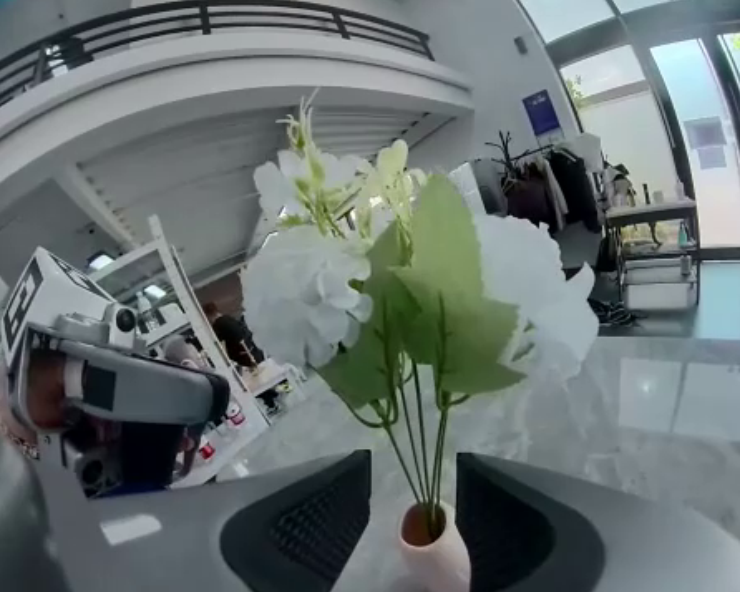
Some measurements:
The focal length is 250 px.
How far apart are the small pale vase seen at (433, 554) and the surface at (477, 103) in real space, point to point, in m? 3.809
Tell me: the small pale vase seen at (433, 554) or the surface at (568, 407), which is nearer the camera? small pale vase seen at (433, 554)
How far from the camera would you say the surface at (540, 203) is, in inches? 75.7
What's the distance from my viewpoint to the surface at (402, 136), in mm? 3638
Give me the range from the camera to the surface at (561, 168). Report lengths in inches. 77.7
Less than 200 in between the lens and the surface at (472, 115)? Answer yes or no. Yes.
